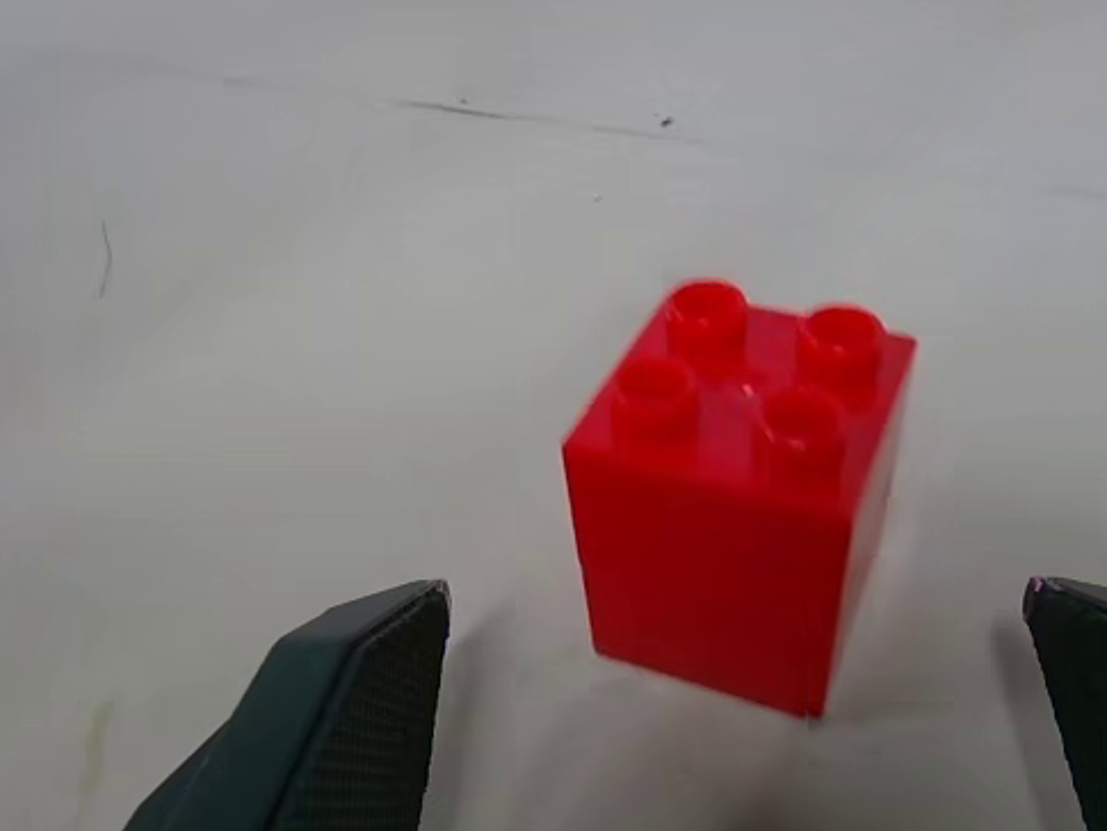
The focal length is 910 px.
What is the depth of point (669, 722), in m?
0.109
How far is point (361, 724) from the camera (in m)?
0.072
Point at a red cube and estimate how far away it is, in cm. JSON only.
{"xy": [742, 496], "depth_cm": 8.8}
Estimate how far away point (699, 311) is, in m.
0.101
